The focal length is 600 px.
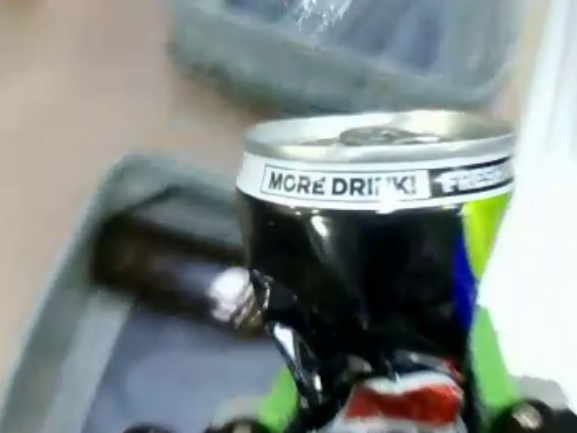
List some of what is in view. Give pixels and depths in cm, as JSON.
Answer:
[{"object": "crushed silver can", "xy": [374, 225], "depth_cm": 10.4}]

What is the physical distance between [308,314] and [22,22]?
0.447 metres

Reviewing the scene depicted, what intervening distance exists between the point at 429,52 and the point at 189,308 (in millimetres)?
248

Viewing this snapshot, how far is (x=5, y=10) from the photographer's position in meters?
0.455

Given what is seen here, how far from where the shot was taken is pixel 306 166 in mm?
107

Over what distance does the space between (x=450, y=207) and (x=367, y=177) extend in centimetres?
1.6

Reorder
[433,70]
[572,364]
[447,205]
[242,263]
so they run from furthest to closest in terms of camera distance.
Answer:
[572,364] → [433,70] → [242,263] → [447,205]

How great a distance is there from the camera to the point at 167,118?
1.410 ft

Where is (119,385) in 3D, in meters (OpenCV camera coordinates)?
(-0.115, 0.117, 0.391)

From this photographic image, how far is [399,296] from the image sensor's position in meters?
0.108

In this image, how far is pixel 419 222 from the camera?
0.338 feet

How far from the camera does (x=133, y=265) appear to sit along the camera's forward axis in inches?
14.08

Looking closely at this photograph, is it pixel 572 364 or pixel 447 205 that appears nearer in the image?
pixel 447 205

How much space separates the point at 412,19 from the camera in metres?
0.425

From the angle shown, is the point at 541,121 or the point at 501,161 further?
the point at 541,121

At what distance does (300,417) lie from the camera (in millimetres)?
115

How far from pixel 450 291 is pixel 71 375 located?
1.138ft

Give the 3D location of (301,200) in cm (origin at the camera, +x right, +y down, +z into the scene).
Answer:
(0.2, -0.3, 10.6)
